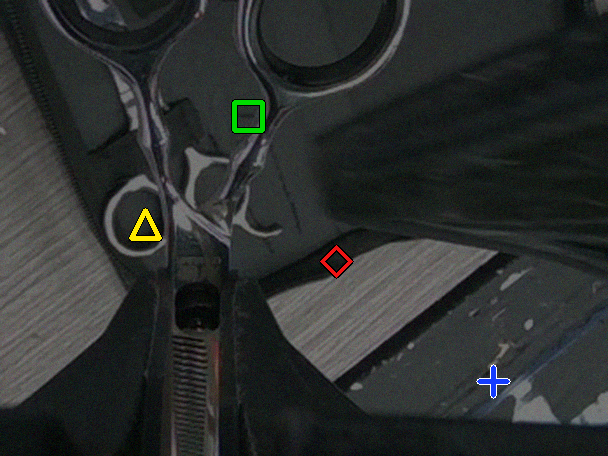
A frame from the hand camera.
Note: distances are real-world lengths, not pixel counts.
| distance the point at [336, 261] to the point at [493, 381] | 12.6 centimetres |
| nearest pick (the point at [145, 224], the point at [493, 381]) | the point at [145, 224] |
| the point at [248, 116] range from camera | 27.5 centimetres |
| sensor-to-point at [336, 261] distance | 30.6 centimetres |
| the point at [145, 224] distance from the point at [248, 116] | 5.4 centimetres |
